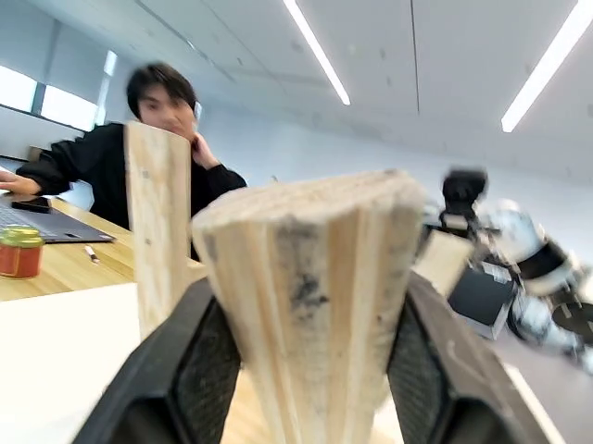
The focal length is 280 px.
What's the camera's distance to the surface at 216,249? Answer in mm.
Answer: 62 mm
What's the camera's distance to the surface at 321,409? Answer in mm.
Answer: 80 mm
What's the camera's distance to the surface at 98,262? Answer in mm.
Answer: 519 mm
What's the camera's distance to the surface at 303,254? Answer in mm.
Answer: 58 mm
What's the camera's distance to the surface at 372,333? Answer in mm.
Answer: 68 mm
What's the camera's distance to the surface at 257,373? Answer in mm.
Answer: 79 mm
